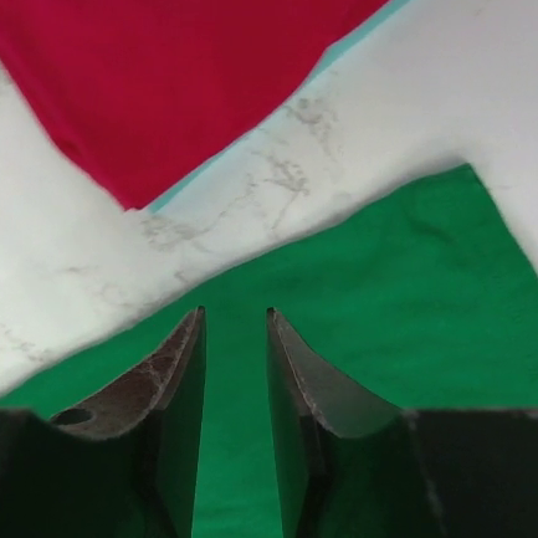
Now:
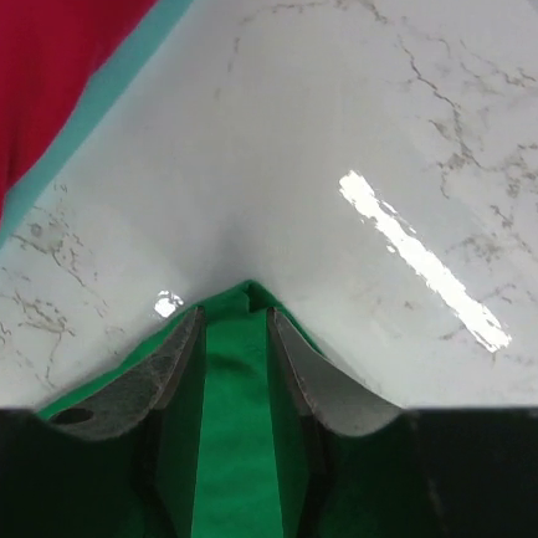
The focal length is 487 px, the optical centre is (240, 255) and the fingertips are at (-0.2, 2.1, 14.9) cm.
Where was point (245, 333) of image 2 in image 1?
[452, 211]
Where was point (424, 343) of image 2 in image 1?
out of view
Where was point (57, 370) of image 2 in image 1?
[284, 224]
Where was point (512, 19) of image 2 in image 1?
out of view
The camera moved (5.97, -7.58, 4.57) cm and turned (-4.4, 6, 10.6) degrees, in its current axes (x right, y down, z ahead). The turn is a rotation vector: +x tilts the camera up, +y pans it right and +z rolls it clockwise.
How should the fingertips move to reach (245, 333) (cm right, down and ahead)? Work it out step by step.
Match in image 1: (452, 211)
Lens distortion: small
Corrected for the turn = (452, 211) rotated by (4.4, -6, -10.6) degrees = (382, 143)
Disparity in y = 143 − 333 = -190 px
Pixels from centre = 143 − 255 = -112 px
Depth = (focal length × move down − pixels from centre × move ahead) / disparity = (487 × (-7.58) − (-112) × 4.57) / (-190) = (-3691.46 − (-511.84)) / (-190) = -3179.62 / (-190) = 16.7 cm
Right of the camera = (x − centre x) × depth / focal length = (245 − 240) × 16.7 / 487 = 0.2 cm
Down from the camera = (y − centre y) × depth / focal length = (333 − 255) × 16.7 / 487 = 2.7 cm
From the fingertips = (right, down, depth) − fingertips = (0.2, 2.7, 16.7) − (-0.2, 2.1, 14.9) = (0.4, 0.6, 1.8) cm
If I closed now, would that point be between the fingertips? maybe
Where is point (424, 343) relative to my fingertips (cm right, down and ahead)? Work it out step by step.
Match in image 1: out of view, so can't triangulate
Depth by eye ≈ 16.3 cm
Right of the camera = (x − centre x) × depth / focal length = (424 − 240) × 16.3 / 487 = 6.2 cm
Down from the camera = (y − centre y) × depth / focal length = (343 − 255) × 16.3 / 487 = 2.9 cm
From the fingertips = (right, down, depth) − fingertips = (6.2, 2.9, 16.3) − (-0.2, 2.1, 14.9) = (6.4, 0.8, 1.4) cm
If I closed now, would that point be between the fingertips? no
